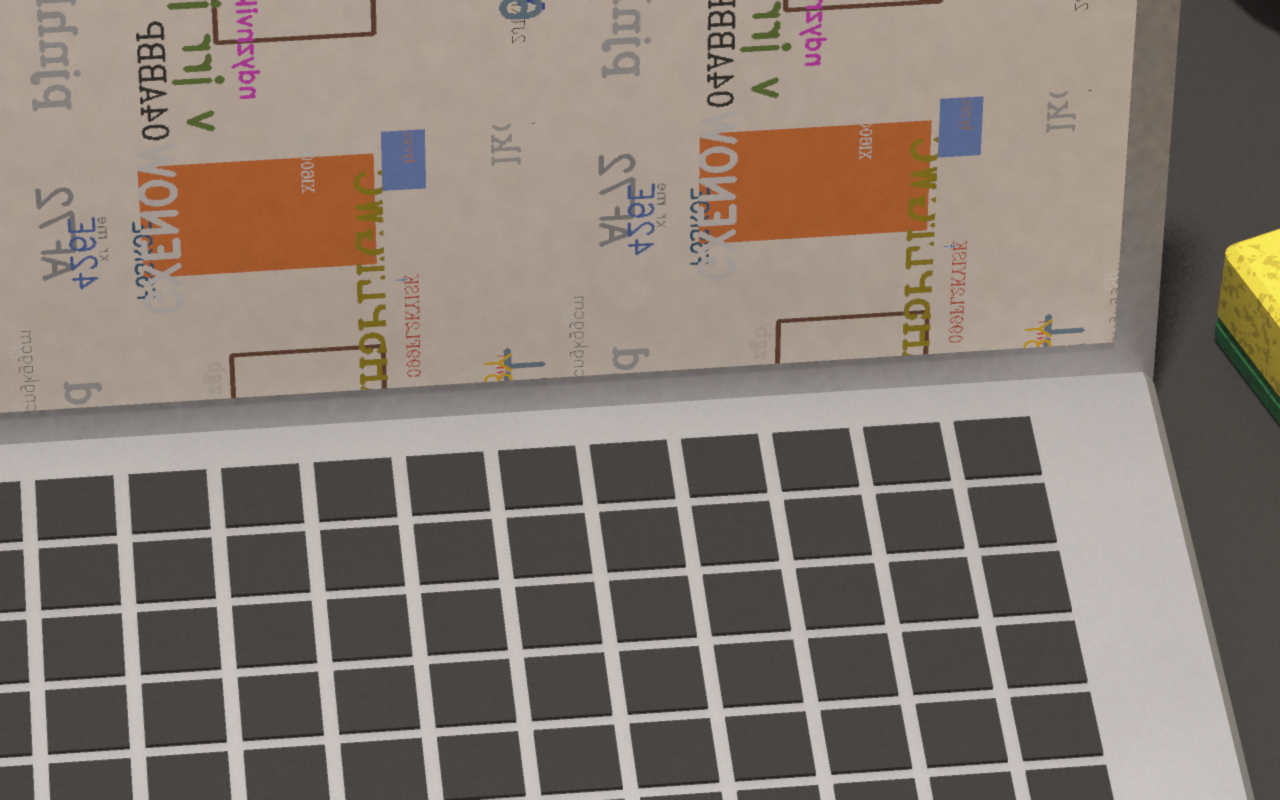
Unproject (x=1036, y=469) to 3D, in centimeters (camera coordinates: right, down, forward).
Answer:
(8.2, 1.4, 114.5)

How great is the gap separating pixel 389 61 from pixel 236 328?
0.232 ft

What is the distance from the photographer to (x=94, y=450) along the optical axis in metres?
1.14

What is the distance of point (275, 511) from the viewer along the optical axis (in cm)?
113.2

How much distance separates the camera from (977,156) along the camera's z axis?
3.702 ft

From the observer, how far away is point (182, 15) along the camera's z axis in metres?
1.09

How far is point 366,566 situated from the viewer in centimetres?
112.2

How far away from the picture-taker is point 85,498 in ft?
3.72

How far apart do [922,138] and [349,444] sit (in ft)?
0.44

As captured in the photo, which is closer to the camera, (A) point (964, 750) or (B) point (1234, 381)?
(A) point (964, 750)

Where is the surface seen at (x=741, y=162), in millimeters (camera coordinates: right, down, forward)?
(20, -48, 1123)

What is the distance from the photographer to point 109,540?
1.13 m

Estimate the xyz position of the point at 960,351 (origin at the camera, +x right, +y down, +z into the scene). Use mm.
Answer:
(67, -10, 1157)

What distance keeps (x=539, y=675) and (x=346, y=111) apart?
4.66 inches

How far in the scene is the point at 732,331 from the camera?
114.8 centimetres

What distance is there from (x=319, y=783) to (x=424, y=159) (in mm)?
128

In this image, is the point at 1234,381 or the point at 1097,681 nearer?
the point at 1097,681

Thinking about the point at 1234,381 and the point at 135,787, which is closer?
the point at 135,787

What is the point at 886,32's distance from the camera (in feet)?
3.63

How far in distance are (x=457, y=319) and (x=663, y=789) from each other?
11.5 centimetres
